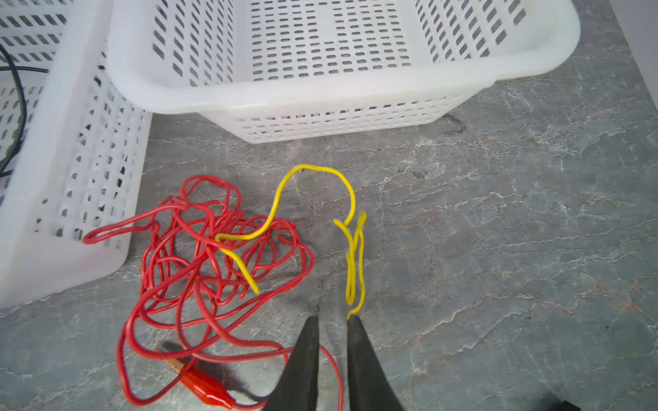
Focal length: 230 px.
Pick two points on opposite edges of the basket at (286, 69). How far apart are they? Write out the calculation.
True size ~ 22.9 cm
Edges: (109, 71), (547, 71)
Size in pixels = 547 - 109 = 438 px
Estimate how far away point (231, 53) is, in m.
0.228
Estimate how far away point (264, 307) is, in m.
0.183
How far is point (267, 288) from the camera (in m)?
0.187
